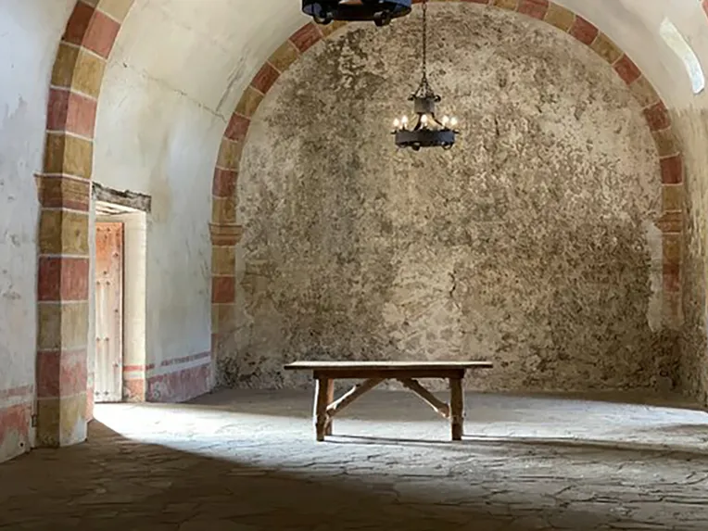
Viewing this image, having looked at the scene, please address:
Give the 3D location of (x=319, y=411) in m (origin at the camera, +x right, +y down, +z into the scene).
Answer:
(-0.25, 1.04, 7.17)

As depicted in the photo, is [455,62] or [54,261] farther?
[455,62]

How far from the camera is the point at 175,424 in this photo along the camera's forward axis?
797 centimetres

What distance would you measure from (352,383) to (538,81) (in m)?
3.77

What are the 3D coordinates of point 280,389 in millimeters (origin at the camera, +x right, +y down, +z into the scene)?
(-788, 1328, 10786)

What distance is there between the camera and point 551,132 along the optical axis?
35.1 ft

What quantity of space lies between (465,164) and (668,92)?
218 cm

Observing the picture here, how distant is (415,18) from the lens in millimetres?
10840

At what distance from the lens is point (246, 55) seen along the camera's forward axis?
10.2m

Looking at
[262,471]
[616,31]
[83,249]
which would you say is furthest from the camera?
[616,31]

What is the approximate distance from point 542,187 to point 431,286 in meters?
1.58

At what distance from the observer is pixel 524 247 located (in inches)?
421

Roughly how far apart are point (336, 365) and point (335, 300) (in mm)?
3816

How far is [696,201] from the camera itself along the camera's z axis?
9740 mm

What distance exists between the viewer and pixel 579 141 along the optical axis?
35.0 feet

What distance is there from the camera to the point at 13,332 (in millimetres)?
6457

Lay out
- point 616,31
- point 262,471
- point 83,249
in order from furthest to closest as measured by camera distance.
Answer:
1. point 616,31
2. point 83,249
3. point 262,471

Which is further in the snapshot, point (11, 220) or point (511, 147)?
point (511, 147)

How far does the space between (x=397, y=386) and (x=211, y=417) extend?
2.87 metres

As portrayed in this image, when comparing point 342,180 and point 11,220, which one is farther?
point 342,180

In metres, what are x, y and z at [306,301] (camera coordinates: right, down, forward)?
(-0.52, 0.39, 10.91)

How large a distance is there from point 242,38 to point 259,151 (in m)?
1.54

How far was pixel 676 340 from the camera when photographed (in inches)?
408
